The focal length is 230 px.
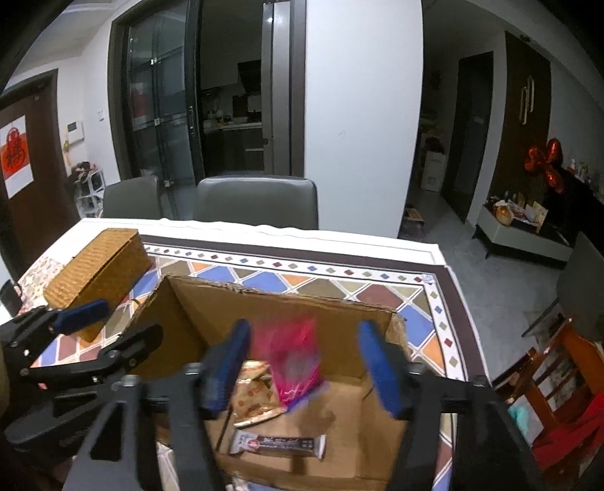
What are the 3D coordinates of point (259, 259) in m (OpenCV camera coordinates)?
(-0.095, -0.001, 0.483)

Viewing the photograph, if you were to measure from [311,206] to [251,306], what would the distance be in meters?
0.421

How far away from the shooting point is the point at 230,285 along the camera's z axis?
20.5 cm

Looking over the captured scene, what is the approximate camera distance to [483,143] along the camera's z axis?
66.05 inches

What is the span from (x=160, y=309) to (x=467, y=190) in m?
2.925

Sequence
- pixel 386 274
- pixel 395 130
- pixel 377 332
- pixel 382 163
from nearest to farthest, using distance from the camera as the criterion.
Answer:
pixel 377 332 → pixel 386 274 → pixel 395 130 → pixel 382 163

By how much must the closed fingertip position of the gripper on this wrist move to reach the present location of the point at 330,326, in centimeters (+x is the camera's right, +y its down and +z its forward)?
(2.2, 2.4, 7.8)

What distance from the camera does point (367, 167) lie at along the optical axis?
3.781 feet

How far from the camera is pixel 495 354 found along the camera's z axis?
96.5 centimetres

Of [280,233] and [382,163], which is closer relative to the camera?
[280,233]

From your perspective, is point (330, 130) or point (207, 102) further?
point (207, 102)

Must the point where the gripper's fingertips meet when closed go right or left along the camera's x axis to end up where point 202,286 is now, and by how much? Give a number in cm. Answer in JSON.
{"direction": "left", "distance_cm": 9.9}

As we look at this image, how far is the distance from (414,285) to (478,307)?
1.319 meters

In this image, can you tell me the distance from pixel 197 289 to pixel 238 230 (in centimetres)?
38.7

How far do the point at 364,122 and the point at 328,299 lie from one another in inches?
44.43

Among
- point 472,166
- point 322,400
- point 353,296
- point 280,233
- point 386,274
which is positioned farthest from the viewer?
point 472,166

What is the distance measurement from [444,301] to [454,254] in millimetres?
1709

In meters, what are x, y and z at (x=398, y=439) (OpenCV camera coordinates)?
(0.064, 0.123, 0.115)

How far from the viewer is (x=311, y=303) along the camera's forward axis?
0.195 metres

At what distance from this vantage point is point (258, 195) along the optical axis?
1.975 feet

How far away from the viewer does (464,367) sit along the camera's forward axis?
10.55 inches

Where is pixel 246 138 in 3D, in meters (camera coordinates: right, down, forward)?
(-0.832, -1.721, 2.907)

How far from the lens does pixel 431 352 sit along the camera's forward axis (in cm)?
29.9

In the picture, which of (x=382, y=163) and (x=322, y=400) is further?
(x=382, y=163)

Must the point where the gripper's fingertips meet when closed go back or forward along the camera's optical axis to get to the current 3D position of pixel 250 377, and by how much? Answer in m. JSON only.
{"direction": "forward", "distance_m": 0.103}

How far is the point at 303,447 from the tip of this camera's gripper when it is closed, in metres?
0.162

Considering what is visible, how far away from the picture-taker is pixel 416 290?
41.0 centimetres
